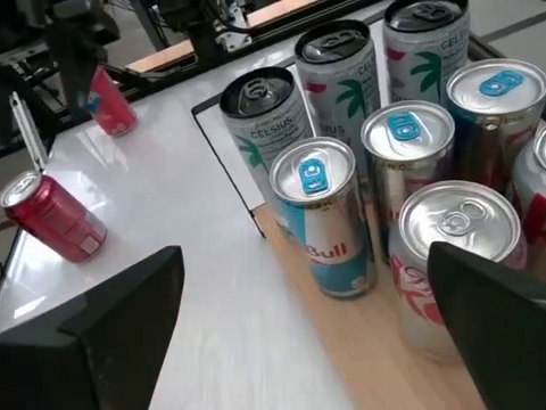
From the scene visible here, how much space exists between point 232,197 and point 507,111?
341mm

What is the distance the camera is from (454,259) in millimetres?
98

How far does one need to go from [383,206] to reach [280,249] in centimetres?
13.8

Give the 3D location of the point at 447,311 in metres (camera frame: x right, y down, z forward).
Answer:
(0.046, 0.028, 0.099)

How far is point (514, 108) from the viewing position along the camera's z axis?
20.6 centimetres

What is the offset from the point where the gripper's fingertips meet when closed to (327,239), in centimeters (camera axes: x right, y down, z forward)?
(2.5, 0.4, 12.6)

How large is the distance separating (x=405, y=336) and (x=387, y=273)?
0.192ft

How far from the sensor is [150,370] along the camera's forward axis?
83 millimetres

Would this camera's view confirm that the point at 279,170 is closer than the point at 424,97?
Yes

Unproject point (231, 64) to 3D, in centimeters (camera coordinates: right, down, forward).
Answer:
(-8.2, -27.6, 72.5)

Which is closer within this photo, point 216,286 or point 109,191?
point 216,286

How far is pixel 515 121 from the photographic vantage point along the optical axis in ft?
0.69

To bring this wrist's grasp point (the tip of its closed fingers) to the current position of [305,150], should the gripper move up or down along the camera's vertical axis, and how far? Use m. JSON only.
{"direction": "up", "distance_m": 0.053}

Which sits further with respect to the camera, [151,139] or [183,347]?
[151,139]

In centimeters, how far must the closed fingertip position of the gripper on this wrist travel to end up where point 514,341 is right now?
5.3

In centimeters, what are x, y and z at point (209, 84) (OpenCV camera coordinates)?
(-12.0, -22.8, 70.2)

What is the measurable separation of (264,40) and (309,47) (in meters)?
0.48

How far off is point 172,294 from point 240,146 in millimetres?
182

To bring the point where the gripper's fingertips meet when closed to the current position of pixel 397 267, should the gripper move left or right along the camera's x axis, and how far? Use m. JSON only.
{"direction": "right", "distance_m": 0.058}

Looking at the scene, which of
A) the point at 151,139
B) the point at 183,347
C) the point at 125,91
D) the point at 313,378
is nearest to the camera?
the point at 313,378

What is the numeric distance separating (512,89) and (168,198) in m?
0.43

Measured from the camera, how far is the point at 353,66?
25.5cm

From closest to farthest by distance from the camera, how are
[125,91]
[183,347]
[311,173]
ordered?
[311,173]
[183,347]
[125,91]

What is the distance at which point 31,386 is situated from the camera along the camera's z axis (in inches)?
1.79

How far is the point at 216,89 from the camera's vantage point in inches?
26.89

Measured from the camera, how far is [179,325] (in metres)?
0.39

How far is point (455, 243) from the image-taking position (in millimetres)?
180
